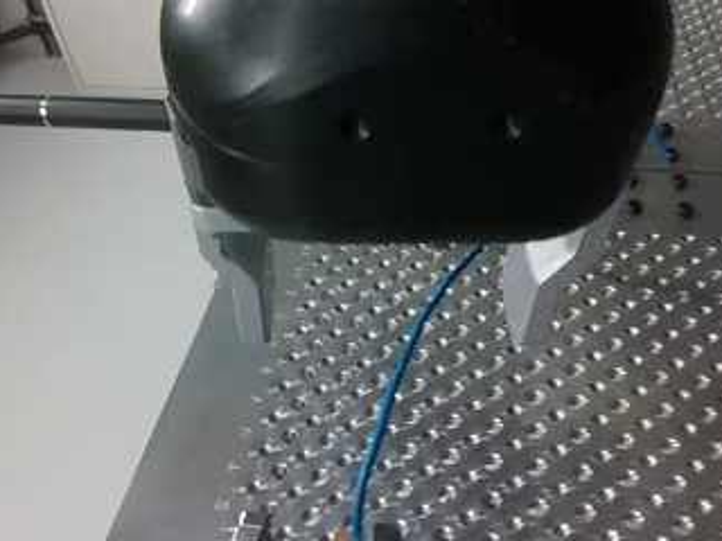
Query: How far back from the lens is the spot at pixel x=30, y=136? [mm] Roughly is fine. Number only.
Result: 1882
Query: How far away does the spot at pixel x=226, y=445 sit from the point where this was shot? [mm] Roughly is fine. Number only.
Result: 341
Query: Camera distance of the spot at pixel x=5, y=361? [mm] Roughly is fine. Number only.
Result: 1336
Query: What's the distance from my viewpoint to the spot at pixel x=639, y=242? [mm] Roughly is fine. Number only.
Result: 428
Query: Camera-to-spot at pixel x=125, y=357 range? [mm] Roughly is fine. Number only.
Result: 1329
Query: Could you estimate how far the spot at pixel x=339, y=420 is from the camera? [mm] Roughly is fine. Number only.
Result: 345
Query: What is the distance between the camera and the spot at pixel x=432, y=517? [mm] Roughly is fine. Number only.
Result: 306
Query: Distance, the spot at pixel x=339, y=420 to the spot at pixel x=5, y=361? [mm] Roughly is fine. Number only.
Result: 1213
